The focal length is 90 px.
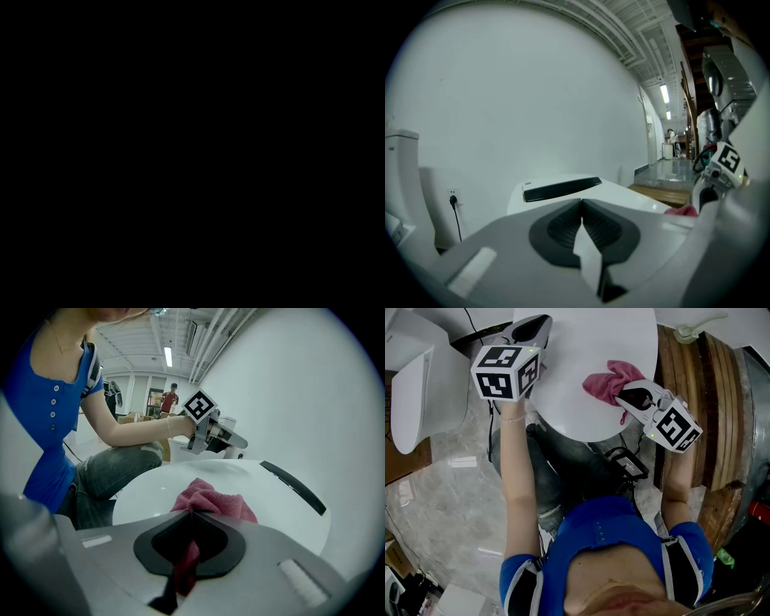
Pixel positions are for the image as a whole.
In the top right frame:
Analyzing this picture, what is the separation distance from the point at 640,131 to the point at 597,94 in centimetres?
116.7

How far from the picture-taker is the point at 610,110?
0.853m

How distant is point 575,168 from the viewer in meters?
0.581

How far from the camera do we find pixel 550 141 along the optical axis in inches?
19.19

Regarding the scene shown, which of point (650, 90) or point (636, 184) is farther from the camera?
point (650, 90)

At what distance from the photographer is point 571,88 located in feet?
1.909

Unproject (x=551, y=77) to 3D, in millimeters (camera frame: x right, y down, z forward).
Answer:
(-190, -515, 491)

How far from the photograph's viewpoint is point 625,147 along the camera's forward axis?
1000 millimetres

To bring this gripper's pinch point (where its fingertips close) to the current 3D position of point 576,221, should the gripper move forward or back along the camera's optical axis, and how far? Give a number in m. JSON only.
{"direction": "back", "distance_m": 0.020}

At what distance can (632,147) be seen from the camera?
1.122m

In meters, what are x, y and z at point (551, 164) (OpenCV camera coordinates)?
(-0.159, 0.058, 0.485)

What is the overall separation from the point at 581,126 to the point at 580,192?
1.534 feet

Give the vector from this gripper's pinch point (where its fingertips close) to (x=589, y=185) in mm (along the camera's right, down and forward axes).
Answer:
(32, 71, 230)

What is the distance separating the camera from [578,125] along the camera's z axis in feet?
1.990

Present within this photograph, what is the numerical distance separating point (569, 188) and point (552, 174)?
0.749ft

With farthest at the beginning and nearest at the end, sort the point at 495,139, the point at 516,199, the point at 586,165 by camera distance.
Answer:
the point at 586,165 > the point at 495,139 > the point at 516,199

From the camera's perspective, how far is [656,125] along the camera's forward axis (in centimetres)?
274.8

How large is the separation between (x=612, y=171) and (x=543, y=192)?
71.9 centimetres

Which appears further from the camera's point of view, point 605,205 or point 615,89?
point 615,89

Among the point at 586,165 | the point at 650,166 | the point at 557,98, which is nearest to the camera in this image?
the point at 557,98

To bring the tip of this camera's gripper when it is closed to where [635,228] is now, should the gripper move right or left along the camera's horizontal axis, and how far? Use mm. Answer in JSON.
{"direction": "right", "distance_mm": 27}

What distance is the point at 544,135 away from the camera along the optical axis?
46.8 cm

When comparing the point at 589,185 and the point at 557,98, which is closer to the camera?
the point at 589,185

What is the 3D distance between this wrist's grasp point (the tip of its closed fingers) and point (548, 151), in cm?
41.6

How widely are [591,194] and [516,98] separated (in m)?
0.574

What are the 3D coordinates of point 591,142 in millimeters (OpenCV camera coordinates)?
(86, -80, 671)

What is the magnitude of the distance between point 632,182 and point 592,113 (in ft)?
3.558
